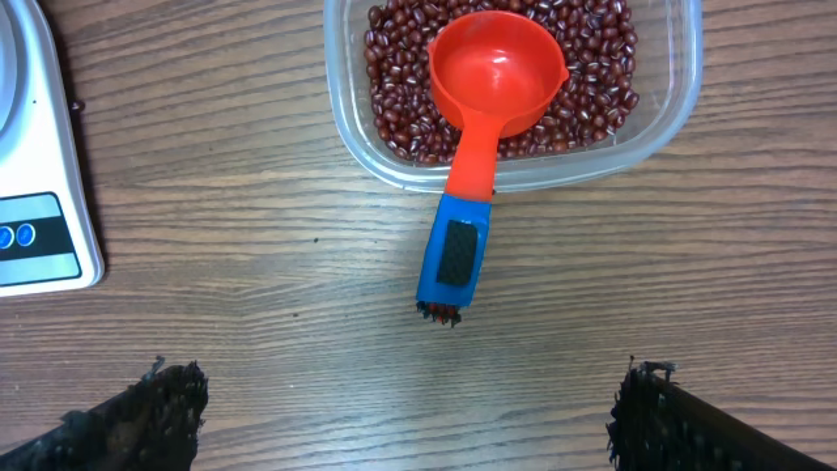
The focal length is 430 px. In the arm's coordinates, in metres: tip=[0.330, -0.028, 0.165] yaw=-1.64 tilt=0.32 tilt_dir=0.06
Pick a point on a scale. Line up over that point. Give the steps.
Scale: at (50, 255)
Going straight down, the gripper lands at: (423, 301)
Offset right in the picture ~ -0.237 m
Offset up in the picture ~ 0.001 m
Picture right, in the arm's axes = (cos(yaw), sin(yaw)) = (cos(-1.64), sin(-1.64)) = (-0.069, -0.998)
Picture up, in the arm's axes = (-sin(yaw), cos(yaw)) = (0.998, -0.069)
Move = offset right * picture right + offset up * picture up = -0.237 * (-0.069, -0.998) + 0.001 * (0.998, -0.069) = (0.017, 0.236) m
Target = tip + move = (0.330, -0.028) + (0.017, 0.236) = (0.347, 0.208) m
Length of the move = sqrt(0.017**2 + 0.236**2) = 0.237 m
Lined up to begin with (within 0.02 m)? 0.237 >= 0.02, so no
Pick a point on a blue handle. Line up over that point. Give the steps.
Blue handle: at (463, 211)
Going straight down, the gripper lands at: (423, 301)
Offset right in the picture ~ 0.016 m
Offset up in the picture ~ 0.035 m
Picture right, in the arm's axes = (cos(yaw), sin(yaw)) = (cos(-1.64), sin(-1.64)) = (-0.069, -0.998)
Picture up, in the arm's axes = (-sin(yaw), cos(yaw)) = (0.998, -0.069)
Move = offset right * picture right + offset up * picture up = 0.016 * (-0.069, -0.998) + 0.035 * (0.998, -0.069) = (0.034, -0.018) m
Target = tip + move = (0.330, -0.028) + (0.034, -0.018) = (0.364, -0.046) m
Length of the move = sqrt(0.034**2 + (-0.018)**2) = 0.038 m
Lined up to begin with (within 0.02 m)? 0.038 >= 0.02, so no
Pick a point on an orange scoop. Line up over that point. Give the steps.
Orange scoop: at (498, 71)
Going straight down, the gripper lands at: (423, 301)
Offset right in the picture ~ 0.037 m
Offset up in the picture ~ 0.106 m
Picture right, in the arm's axes = (cos(yaw), sin(yaw)) = (cos(-1.64), sin(-1.64)) = (-0.069, -0.998)
Picture up, in the arm's axes = (-sin(yaw), cos(yaw)) = (0.998, -0.069)
Move = offset right * picture right + offset up * picture up = 0.037 * (-0.069, -0.998) + 0.106 * (0.998, -0.069) = (0.103, -0.044) m
Target = tip + move = (0.330, -0.028) + (0.103, -0.044) = (0.433, -0.072) m
Length of the move = sqrt(0.103**2 + (-0.044)**2) = 0.112 m
Lined up to begin with (within 0.02 m)? 0.112 >= 0.02, so no
